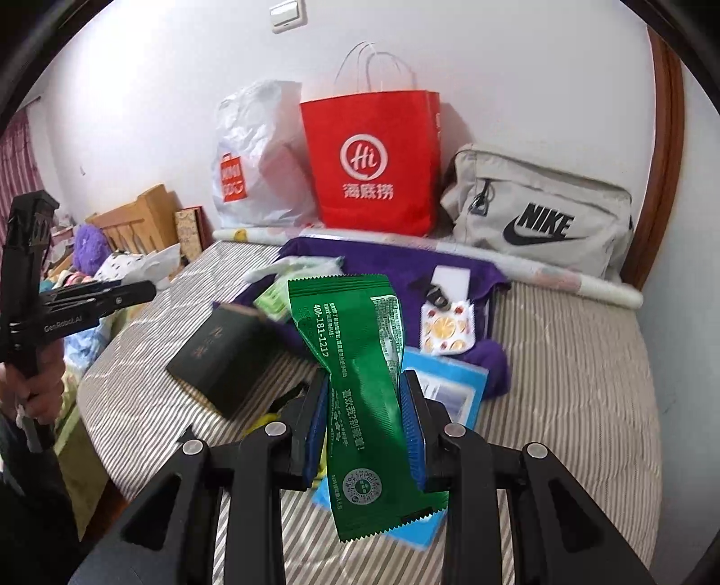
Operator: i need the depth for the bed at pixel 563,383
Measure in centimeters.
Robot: 25.7
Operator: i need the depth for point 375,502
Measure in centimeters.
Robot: 8.7
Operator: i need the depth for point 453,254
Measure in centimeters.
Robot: 39.7
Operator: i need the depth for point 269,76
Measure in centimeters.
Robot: 45.0
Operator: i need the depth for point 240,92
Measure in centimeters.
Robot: 38.7
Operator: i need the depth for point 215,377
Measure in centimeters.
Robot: 24.3
